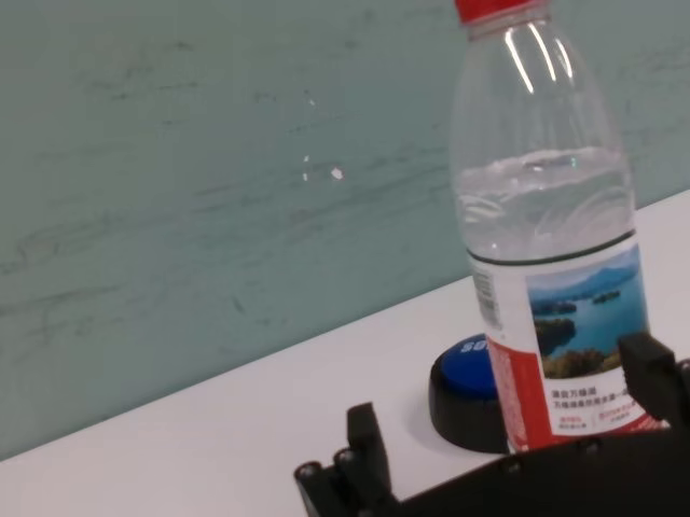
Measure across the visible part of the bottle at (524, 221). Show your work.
Physical span ~ 6.1 cm
Edge pixels: (459, 230), (634, 207)
Span in the image = sqrt((634 - 459)**2 + (230 - 207)**2) = 177 px
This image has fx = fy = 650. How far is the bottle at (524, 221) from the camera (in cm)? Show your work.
Distance from the camera = focal length * physical span / span in the image = 650 * 6.1 / 177 = 22.4 cm
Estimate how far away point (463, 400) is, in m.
0.336
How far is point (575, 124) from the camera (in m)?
0.223
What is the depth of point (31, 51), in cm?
41.8
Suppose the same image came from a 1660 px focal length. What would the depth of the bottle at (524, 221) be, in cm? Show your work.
Distance from the camera = focal length * physical span / span in the image = 1660 * 6.1 / 177 = 57.2 cm
